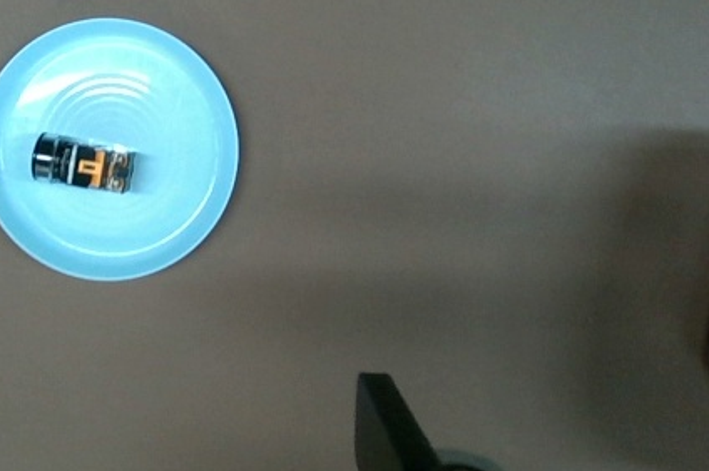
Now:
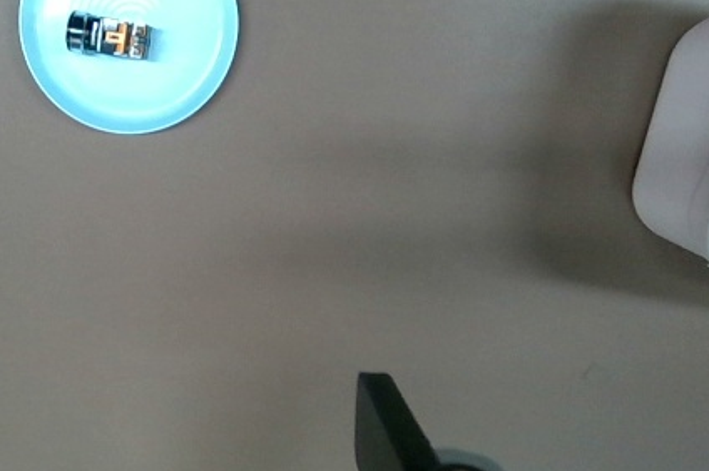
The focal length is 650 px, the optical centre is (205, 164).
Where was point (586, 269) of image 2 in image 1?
[655, 450]
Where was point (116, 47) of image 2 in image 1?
[91, 179]
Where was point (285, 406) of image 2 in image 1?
out of view
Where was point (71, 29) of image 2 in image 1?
[37, 155]
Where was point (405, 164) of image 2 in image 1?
[435, 319]
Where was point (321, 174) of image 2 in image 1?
[335, 330]
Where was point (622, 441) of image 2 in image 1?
out of view
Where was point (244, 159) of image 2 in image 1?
[243, 310]
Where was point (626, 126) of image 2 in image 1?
[697, 278]
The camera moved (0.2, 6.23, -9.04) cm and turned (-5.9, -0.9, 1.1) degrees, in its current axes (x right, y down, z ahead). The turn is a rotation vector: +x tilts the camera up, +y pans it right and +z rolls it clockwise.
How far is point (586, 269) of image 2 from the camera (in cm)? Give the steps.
Match in image 1: (655, 450)
Lens distortion: small
Corrected for the turn = (655, 450) rotated by (5.9, 0.9, -1.1) degrees = (657, 368)
Disparity in y = 368 - 269 = 99 px
Pixels from centre = 368 - 164 = 204 px
Depth = (focal length · move down - pixels from centre · move ahead) / disparity = (650 · 6.23 - 204 · (-9.04)) / 99 = (4049.5 - (-1844.16)) / 99 = 5893.66 / 99 = 59.5 cm
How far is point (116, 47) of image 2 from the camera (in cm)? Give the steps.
Match in image 1: (91, 179)
Lens distortion: small
Corrected for the turn = (91, 179) rotated by (5.9, 0.9, -1.1) degrees = (101, 114)
Disparity in y = 114 - 47 = 67 px
Pixels from centre = 114 - 164 = -50 px
Depth = (focal length · move down - pixels from centre · move ahead) / disparity = (650 · 6.23 - (-50) · (-9.04)) / 67 = (4049.5 - 452) / 67 = 3597.5 / 67 = 53.7 cm
